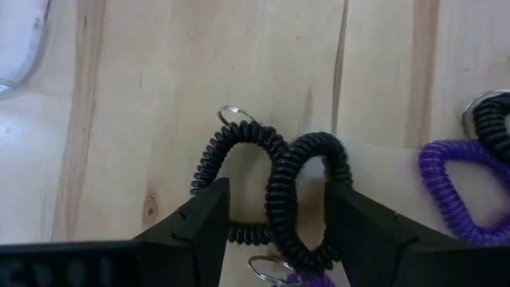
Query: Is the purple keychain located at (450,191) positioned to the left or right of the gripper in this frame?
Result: right
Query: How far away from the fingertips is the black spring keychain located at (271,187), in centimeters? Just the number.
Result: 0.4
